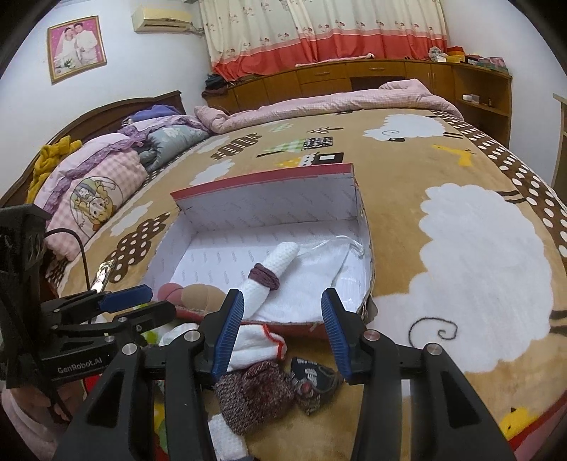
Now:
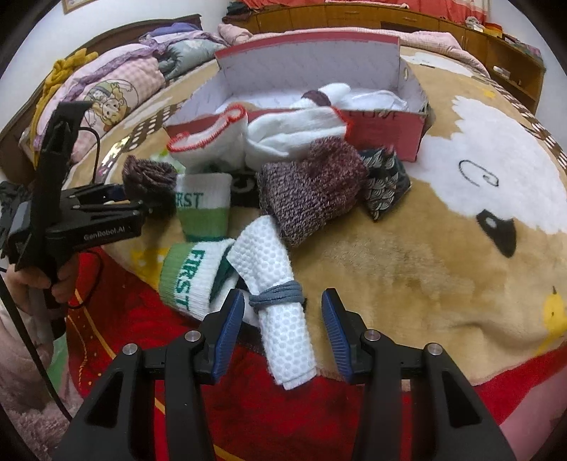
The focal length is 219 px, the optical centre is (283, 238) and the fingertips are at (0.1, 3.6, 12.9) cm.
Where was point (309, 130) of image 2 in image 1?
[247, 350]
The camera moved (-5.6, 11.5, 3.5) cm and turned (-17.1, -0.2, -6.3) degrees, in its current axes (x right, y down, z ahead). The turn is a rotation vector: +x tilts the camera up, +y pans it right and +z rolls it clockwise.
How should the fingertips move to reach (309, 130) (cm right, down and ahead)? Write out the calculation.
In image 1: (247, 350)
Lens distortion: too large to triangulate
Estimated depth ~ 14.5 cm
Right of the camera ~ 1.9 cm
Down from the camera ~ -7.9 cm
Offset = (right, down, depth) - fingertips = (1.9, -7.9, 14.5) - (0.1, 3.6, 12.9) = (1.8, -11.5, 1.6) cm
Between the fingers? no
